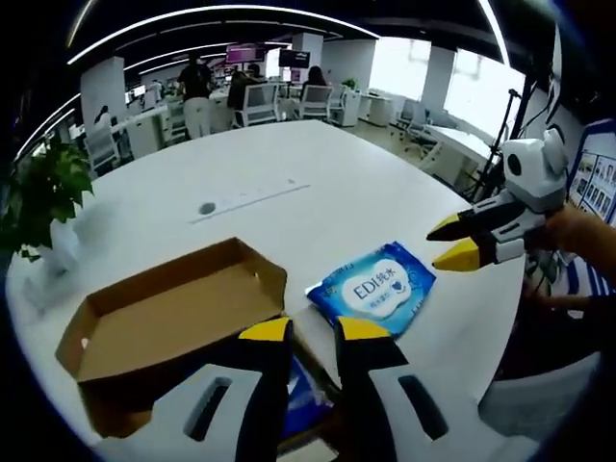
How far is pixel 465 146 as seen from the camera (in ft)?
4.60

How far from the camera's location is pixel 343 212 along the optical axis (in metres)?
0.43

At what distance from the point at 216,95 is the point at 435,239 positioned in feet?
10.71

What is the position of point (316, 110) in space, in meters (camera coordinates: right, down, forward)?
(0.020, -1.817, 2.746)

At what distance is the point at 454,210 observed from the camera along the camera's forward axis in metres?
0.49

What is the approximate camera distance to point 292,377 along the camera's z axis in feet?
0.50

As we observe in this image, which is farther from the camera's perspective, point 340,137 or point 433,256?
point 340,137

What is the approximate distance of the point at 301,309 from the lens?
0.862ft

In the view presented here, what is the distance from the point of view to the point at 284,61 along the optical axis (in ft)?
8.60

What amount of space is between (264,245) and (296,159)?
357 mm

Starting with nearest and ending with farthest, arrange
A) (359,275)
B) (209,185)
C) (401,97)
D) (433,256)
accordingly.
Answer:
(359,275), (433,256), (209,185), (401,97)

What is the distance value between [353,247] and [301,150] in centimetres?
44.2

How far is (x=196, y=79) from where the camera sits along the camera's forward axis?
1624mm

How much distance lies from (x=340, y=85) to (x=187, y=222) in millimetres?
3937

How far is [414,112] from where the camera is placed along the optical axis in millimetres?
3007

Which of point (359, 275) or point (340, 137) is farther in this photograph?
point (340, 137)

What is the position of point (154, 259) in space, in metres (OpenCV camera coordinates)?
(-0.293, 0.055, 0.285)
